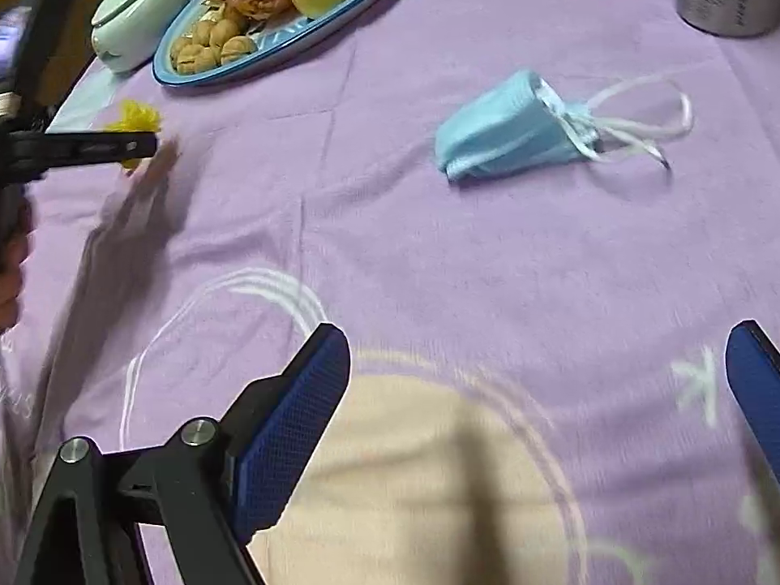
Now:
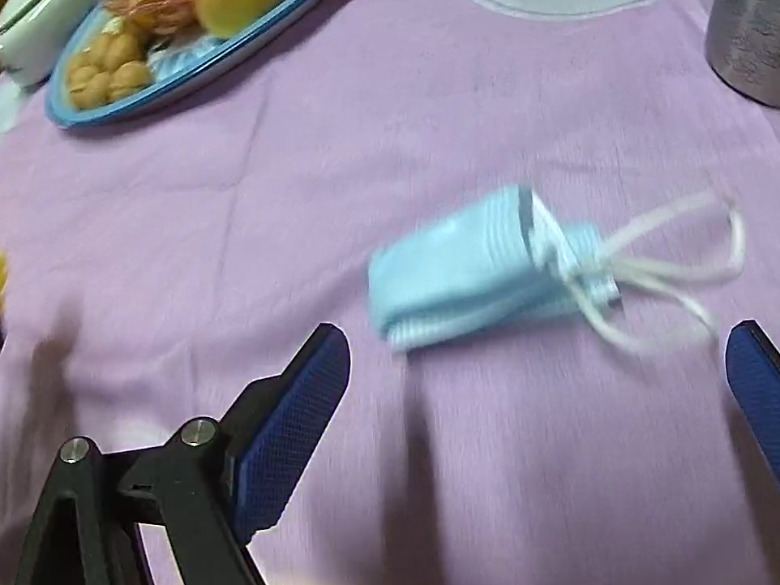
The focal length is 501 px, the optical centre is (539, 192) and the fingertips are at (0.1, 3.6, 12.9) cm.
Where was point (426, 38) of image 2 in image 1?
[471, 10]
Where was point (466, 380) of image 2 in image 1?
[501, 199]
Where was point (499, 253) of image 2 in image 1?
[518, 102]
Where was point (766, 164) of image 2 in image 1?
[713, 70]
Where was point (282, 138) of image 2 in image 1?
[367, 77]
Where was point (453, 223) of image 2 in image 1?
[489, 94]
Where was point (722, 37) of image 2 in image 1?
out of view
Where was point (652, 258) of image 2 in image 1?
[625, 119]
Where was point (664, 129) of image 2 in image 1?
[640, 52]
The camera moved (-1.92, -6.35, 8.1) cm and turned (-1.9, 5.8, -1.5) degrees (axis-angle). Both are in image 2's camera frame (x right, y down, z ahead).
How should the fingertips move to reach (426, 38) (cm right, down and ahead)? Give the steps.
Same point in image 1: (471, 10)
Lens distortion: too large to triangulate
Depth ~ 24.9 cm
Right of the camera ~ -6.0 cm
Down from the camera ~ -8.1 cm
From the fingertips = (right, down, depth) - fingertips = (-6.0, -8.1, 24.9) - (0.1, 3.6, 12.9) = (-6.1, -11.7, 12.0) cm
If I closed now, would that point be between the fingertips? no
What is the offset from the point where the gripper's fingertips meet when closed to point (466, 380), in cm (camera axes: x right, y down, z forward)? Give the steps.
Same point in image 1: (501, 199)
Lens distortion: small
Without the rotation = (501, 199) rotated by (1.9, -5.8, 1.5) degrees = (449, 181)
Shift in y = 181 - 380 = -199 px
Pixels from centre = 181 - 192 = -11 px
Depth = (focal length * move down - pixels from centre * move ahead) / shift = (501 * (-6.35) - (-11) * 8.1) / (-199) = (-3181.35 - (-89.1)) / (-199) = -3092.25 / (-199) = 15.5 cm
Right of the camera ~ -2.4 cm
Down from the camera ~ 6.1 cm
From the fingertips = (right, down, depth) - fingertips = (-2.4, 6.1, 15.5) - (0.1, 3.6, 12.9) = (-2.5, 2.5, 2.6) cm
If I closed now, would that point be between the fingertips? no
